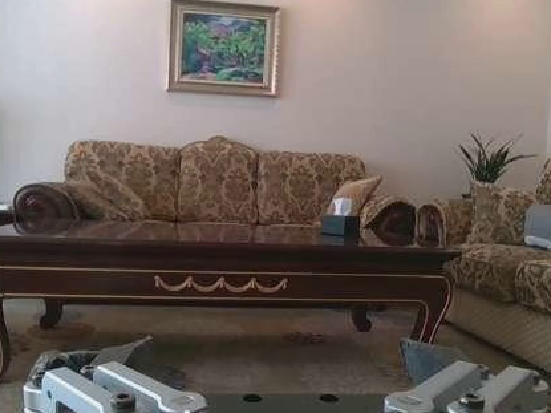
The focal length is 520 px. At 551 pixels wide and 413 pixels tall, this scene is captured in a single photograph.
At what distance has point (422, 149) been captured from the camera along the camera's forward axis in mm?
4025

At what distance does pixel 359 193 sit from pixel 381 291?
1.392 meters

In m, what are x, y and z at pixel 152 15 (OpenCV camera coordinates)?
(-0.872, -1.349, 3.687)

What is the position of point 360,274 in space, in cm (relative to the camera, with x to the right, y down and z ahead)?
(29.9, 24.0, 184.3)

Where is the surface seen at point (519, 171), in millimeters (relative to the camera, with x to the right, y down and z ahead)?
(1921, -269, 4176)

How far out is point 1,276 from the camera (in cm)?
164.7

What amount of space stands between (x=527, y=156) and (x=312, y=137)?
5.332ft

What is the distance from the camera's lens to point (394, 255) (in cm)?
184.5

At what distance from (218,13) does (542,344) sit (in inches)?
116.11

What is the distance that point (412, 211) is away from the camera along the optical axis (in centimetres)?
299.2

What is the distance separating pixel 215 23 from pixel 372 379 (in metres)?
2.782

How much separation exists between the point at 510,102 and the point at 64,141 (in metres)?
3.368

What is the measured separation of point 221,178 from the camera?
3.505 m

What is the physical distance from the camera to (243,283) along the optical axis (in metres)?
1.778

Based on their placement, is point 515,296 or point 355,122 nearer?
point 515,296

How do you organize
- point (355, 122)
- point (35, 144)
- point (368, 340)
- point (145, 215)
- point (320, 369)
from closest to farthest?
1. point (320, 369)
2. point (368, 340)
3. point (145, 215)
4. point (35, 144)
5. point (355, 122)

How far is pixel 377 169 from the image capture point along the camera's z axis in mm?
3945

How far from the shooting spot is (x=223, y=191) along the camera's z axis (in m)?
3.492

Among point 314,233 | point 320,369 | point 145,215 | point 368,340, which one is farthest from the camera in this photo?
point 145,215

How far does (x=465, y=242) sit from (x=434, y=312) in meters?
0.903

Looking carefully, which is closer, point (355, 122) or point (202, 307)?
point (202, 307)

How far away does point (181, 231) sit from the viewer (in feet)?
6.591
